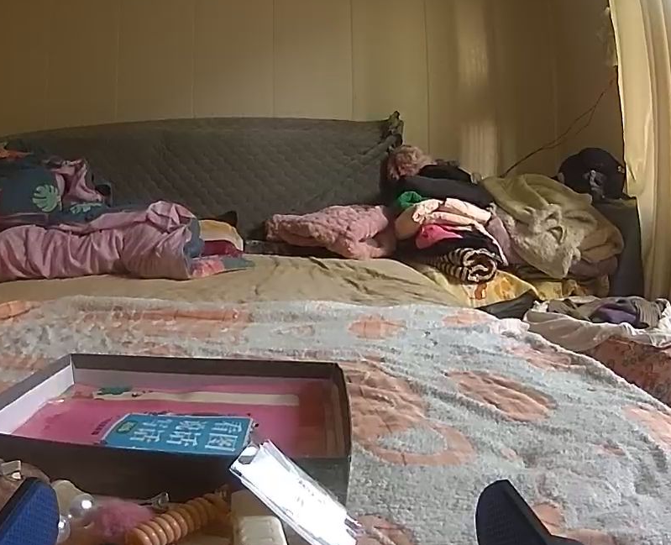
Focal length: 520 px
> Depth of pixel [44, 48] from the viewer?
86.4 in
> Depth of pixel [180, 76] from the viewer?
91.8 in
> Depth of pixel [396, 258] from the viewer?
77.3 in
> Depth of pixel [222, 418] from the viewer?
17.4 in
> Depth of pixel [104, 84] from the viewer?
89.7 in
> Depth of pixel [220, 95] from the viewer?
93.4 in
